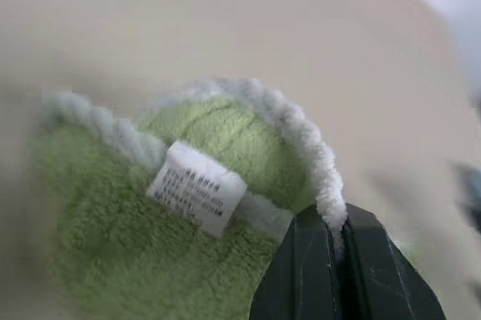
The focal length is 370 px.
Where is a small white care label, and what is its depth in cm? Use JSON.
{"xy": [193, 184], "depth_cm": 10.2}
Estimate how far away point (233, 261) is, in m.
0.102
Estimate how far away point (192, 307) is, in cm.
9.6
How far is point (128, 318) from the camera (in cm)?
9.6
